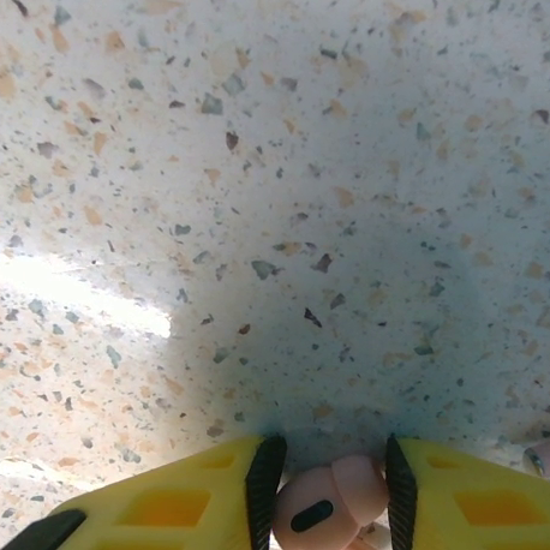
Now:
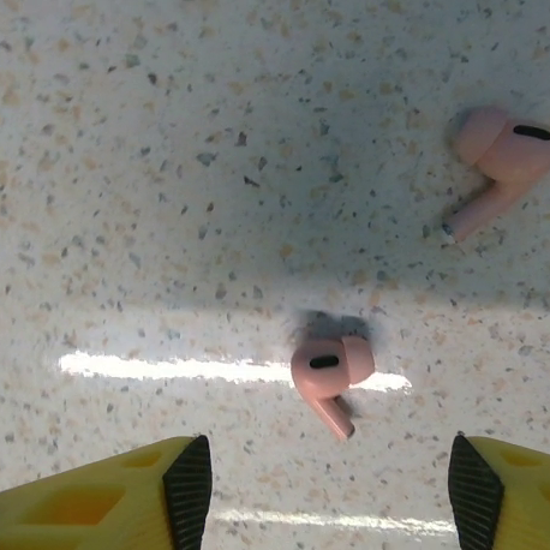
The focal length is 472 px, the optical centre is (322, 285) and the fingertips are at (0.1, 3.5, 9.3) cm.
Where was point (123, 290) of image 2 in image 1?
[81, 386]
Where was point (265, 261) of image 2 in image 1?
[291, 414]
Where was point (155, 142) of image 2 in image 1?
[201, 223]
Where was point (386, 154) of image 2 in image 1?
[497, 344]
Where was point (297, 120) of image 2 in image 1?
[407, 267]
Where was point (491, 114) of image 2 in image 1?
out of view
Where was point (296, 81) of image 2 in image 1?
[428, 219]
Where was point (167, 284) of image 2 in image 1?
[147, 398]
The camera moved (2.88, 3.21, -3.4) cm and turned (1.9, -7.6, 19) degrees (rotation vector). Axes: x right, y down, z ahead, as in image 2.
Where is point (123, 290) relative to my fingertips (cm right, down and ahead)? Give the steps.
Match in image 1: (81, 386)
Lens distortion: small
Without the rotation = (81, 386) rotated by (-1.9, 7.6, -19) degrees = (198, 457)
Disparity in y = 457 - 290 = 167 px
Pixels from centre = 457 - 285 = 172 px
Depth = (focal length * move down - pixels from centre * move ahead) / disparity = (472 * 3.21 - 172 * (-3.4)) / 167 = (1515.12 - (-584.8)) / 167 = 2099.92 / 167 = 12.6 cm
Right of the camera = (x - centre x) * depth / focal length = (123 - 322) * 12.6 / 472 = -5.3 cm
Down from the camera = (y - centre y) * depth / focal length = (290 - 285) * 12.6 / 472 = 0.1 cm
Offset = (right, down, depth) - fingertips = (-5.3, 0.1, 12.6) - (0.1, 3.5, 9.3) = (-5.4, -3.4, 3.3) cm
If I closed now, would that point be between the fingertips? no
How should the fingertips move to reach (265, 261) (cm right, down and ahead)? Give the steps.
Match in image 1: (291, 414)
Lens distortion: small
Without the rotation = (291, 414) rotated by (-1.9, 7.6, -19) degrees = (400, 424)
Disparity in y = 424 - 261 = 163 px
Pixels from centre = 424 - 285 = 139 px
Depth = (focal length * move down - pixels from centre * move ahead) / disparity = (472 * 3.21 - 139 * (-3.4)) / 163 = (1515.12 - (-472.6)) / 163 = 1987.72 / 163 = 12.2 cm
Right of the camera = (x - centre x) * depth / focal length = (265 - 322) * 12.2 / 472 = -1.5 cm
Down from the camera = (y - centre y) * depth / focal length = (261 - 285) * 12.2 / 472 = -0.6 cm
Offset = (right, down, depth) - fingertips = (-1.5, -0.6, 12.2) - (0.1, 3.5, 9.3) = (-1.6, -4.1, 2.9) cm
If I closed now, would that point be between the fingertips? no
